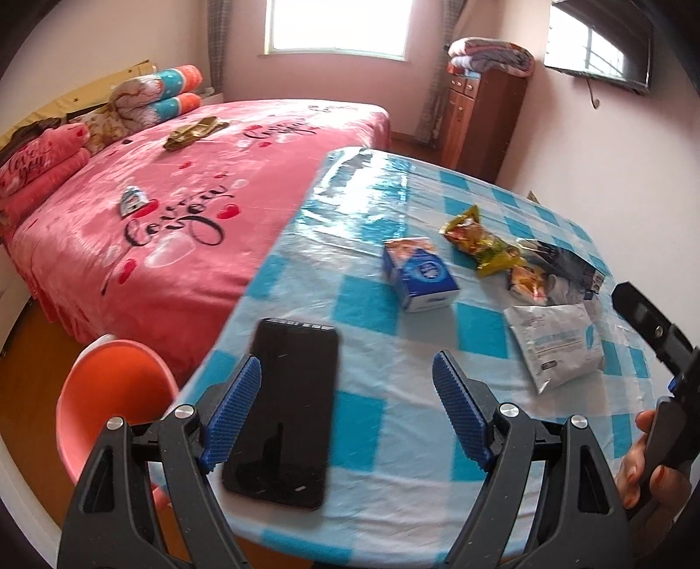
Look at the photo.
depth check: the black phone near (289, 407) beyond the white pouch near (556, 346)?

no

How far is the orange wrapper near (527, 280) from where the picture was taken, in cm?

26.7 cm

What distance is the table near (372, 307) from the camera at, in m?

0.235 m

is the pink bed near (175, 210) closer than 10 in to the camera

no

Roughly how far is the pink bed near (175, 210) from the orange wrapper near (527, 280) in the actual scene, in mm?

668 mm

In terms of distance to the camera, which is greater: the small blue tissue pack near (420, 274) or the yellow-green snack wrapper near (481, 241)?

the yellow-green snack wrapper

